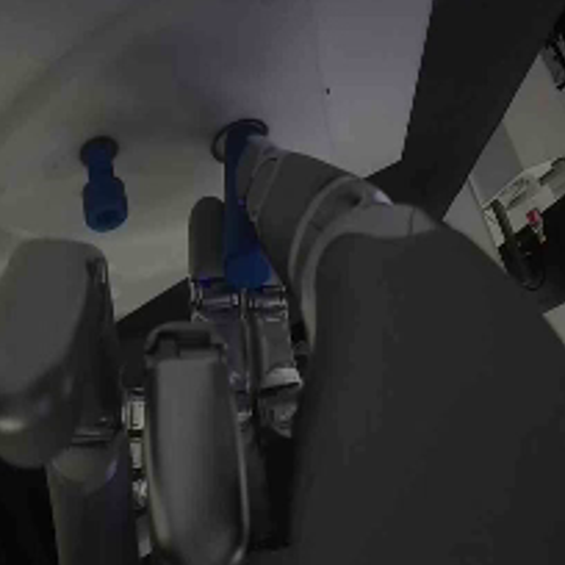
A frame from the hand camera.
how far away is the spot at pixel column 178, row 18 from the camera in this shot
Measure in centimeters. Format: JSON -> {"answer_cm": 8.5}
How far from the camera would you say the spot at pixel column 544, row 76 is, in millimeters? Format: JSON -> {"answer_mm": 1322}
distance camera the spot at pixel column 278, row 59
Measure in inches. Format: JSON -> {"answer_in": 4.4}
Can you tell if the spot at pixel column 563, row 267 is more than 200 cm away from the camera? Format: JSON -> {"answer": false}
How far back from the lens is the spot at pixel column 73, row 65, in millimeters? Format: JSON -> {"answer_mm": 82}
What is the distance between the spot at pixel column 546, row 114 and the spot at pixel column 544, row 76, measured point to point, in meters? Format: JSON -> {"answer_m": 0.175}
